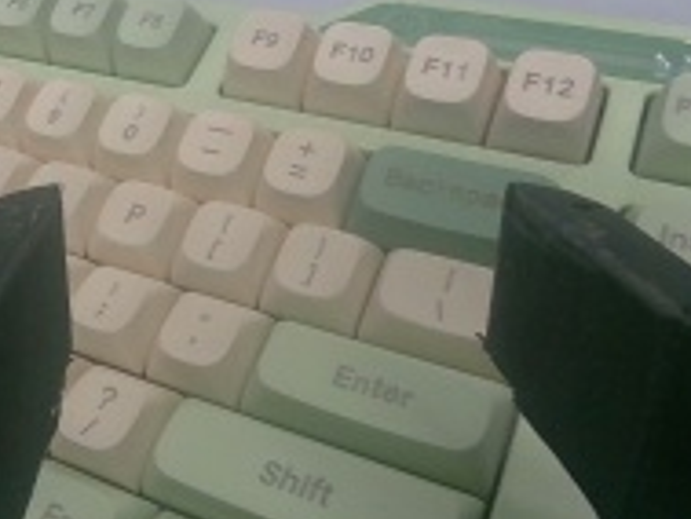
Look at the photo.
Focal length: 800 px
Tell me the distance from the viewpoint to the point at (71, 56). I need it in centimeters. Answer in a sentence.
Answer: The z-distance from the camera to the point at (71, 56) is 17.9 centimeters.
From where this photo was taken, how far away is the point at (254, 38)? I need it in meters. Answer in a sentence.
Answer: The range from the camera to the point at (254, 38) is 0.166 meters.
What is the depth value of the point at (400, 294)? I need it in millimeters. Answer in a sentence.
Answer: Measured from the camera, the point at (400, 294) is 136 millimeters away.
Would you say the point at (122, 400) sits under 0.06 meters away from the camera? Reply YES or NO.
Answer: NO
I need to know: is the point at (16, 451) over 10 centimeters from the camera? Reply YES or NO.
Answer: NO
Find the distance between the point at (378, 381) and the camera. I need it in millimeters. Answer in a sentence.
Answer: The camera is separated from the point at (378, 381) by 128 millimeters.
